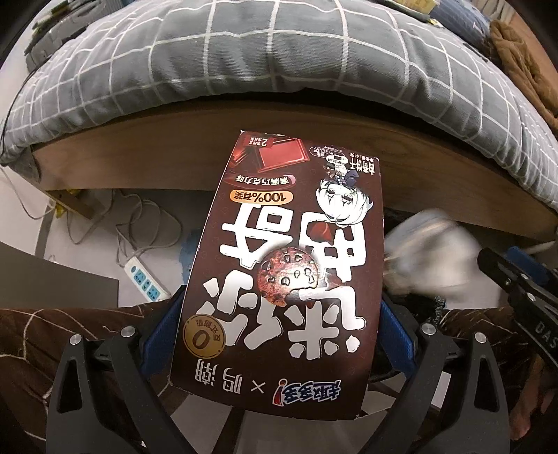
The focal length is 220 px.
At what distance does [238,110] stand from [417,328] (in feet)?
0.626

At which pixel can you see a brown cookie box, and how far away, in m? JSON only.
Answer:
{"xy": [289, 265], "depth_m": 0.098}

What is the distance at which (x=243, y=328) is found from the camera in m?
0.085

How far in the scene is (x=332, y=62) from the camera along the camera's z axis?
98 millimetres

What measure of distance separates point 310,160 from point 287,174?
1.8cm

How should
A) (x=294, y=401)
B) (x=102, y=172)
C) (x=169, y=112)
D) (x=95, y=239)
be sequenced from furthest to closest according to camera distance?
(x=95, y=239)
(x=102, y=172)
(x=169, y=112)
(x=294, y=401)

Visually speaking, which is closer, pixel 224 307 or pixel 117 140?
pixel 224 307

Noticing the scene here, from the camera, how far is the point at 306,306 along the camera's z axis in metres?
0.091

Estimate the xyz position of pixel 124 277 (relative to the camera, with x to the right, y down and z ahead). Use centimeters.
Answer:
(-46.5, 14.7, 52.3)

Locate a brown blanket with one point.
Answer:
[515,66]

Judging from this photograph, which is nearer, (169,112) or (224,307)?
(224,307)

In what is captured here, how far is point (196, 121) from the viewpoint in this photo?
6.65 inches

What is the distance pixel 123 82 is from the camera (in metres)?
0.104

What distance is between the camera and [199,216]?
0.578 meters

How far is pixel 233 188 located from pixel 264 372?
93 mm

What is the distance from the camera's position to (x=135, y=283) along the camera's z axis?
0.521 metres

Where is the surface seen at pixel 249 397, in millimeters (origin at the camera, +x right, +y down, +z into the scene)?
(-12, 72, 71)

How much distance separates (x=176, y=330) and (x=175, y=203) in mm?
581

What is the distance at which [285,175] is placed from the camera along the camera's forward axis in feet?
0.390

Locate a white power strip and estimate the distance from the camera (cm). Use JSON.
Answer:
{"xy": [144, 279], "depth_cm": 52.5}
